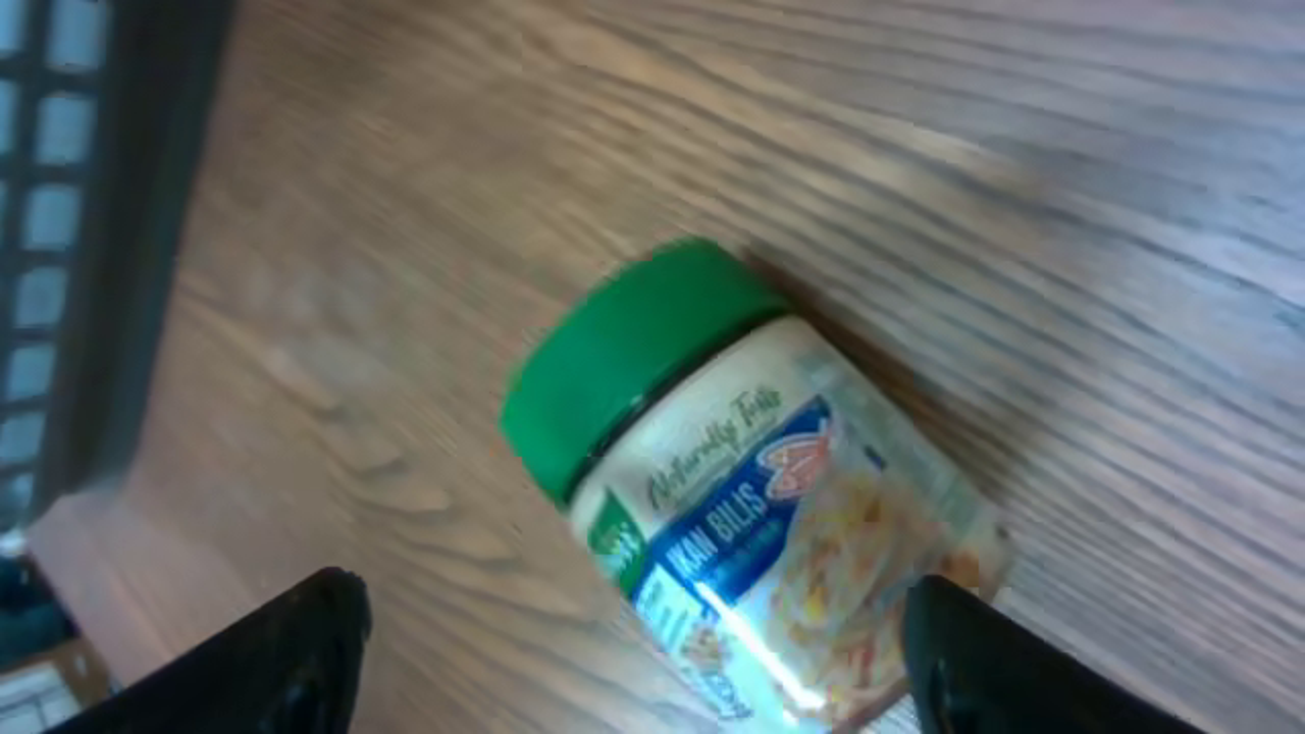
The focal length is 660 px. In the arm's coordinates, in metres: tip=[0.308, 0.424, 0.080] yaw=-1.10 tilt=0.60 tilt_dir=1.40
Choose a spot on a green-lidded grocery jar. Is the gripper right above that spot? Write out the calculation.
Green-lidded grocery jar: pixel (755, 508)
Spot straight below the gripper: (703, 561)
Error right in the picture ≈ 0.007 m
Error up in the picture ≈ 0.009 m
Picture right, in the arm's axes = (cos(yaw), sin(yaw)) = (cos(-1.10), sin(-1.10)) = (0.454, -0.891)
Picture up, in the arm's axes = (-sin(yaw), cos(yaw)) = (0.891, 0.454)
Move = error right × picture right + error up × picture up = 0.007 × (0.454, -0.891) + 0.009 × (0.891, 0.454) = (0.011, -0.002) m
Goal = tip + move = (0.308, 0.424) + (0.011, -0.002) = (0.319, 0.422) m
Distance to move = √(0.011² + (-0.002)²) = 0.011 m
Lined up (within 0.02 m)? 0.011 < 0.02, so yes
